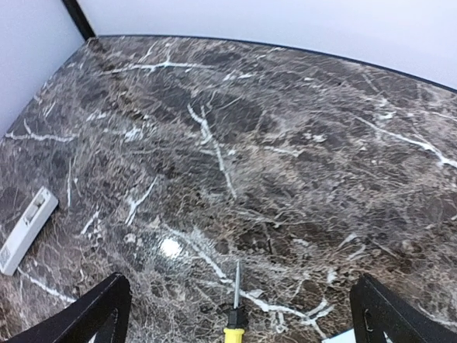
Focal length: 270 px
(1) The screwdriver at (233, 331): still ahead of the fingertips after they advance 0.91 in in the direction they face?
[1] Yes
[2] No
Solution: [1]
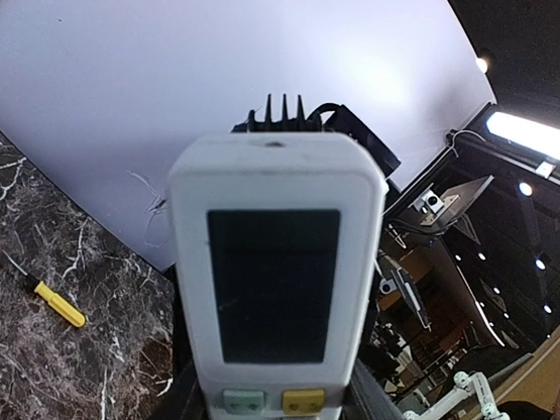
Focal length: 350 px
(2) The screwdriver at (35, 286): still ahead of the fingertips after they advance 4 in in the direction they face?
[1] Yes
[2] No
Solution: [1]
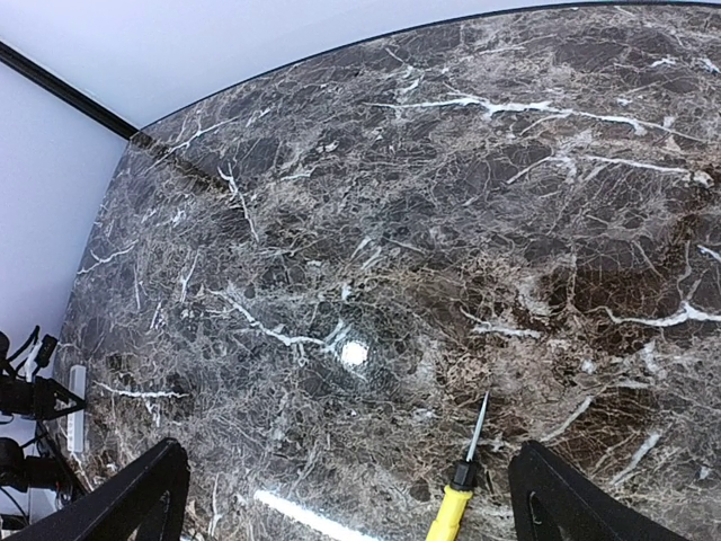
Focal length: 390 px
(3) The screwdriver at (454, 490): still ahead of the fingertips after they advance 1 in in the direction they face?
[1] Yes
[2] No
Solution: [1]
